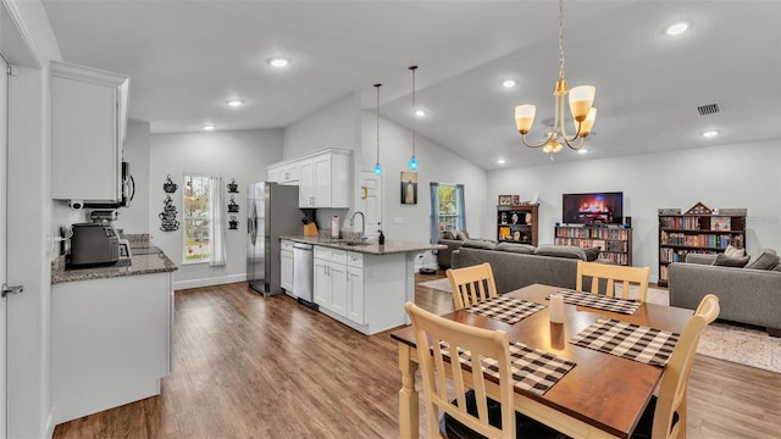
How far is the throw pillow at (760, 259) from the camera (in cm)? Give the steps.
Endpoints: (747, 263), (780, 263)
Real size ≈ 36.1 cm
Size in the image = 780 - 747 = 33 px
Focal length ≈ 360 px
Distance from the camera = focal length * real size / size in the image = 360 * 36.1 / 33 = 393.8 cm
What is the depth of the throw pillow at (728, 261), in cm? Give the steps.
Endpoints: (715, 259), (748, 262)
Real size ≈ 37.6 cm
Size in the image = sqrt((748 - 715)^2 + (262 - 259)^2) = 33 px
Distance from the camera = focal length * real size / size in the image = 360 * 37.6 / 33 = 410.2 cm
